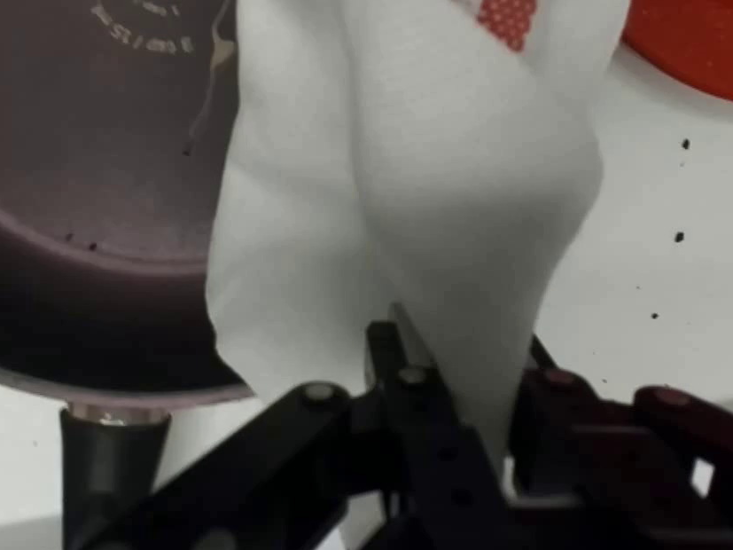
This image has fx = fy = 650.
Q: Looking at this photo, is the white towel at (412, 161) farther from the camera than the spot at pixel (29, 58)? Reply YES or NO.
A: NO
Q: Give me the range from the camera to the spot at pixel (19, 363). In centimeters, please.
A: approx. 23.1 cm
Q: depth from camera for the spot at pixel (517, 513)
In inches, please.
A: approx. 3.5 in
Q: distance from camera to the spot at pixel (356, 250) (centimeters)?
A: approx. 15.8 cm
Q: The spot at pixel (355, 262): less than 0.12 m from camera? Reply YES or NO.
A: NO
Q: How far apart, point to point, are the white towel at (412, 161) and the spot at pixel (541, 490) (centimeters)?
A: approx. 6.8 cm
